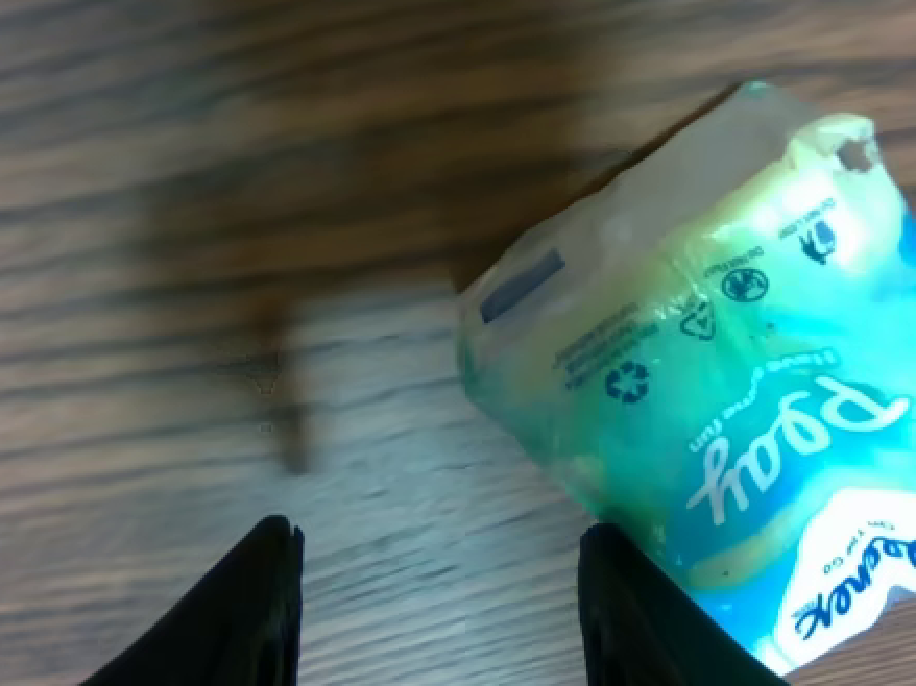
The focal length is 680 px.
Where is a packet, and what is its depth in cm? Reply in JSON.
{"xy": [712, 361], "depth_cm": 7.9}
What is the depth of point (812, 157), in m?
0.077
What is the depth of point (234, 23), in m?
0.079
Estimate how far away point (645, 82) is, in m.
0.087
